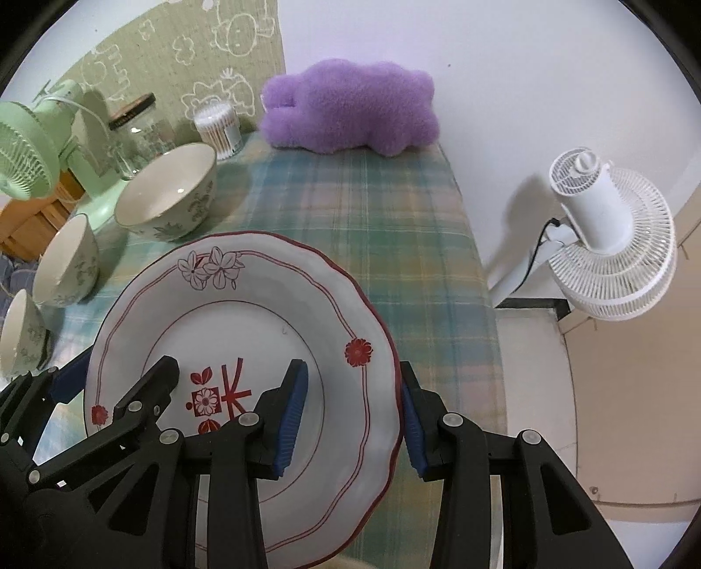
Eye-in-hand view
* **which nearer the point at (438, 290) or the point at (299, 258):** point at (299, 258)
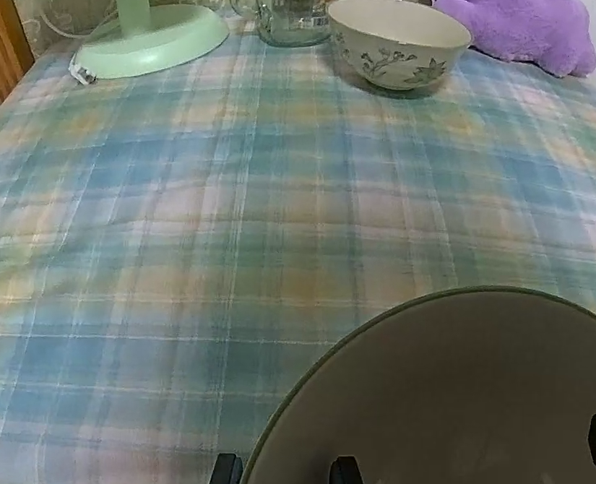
* **which nearer the point at (352, 355) or the point at (120, 58):** point at (352, 355)
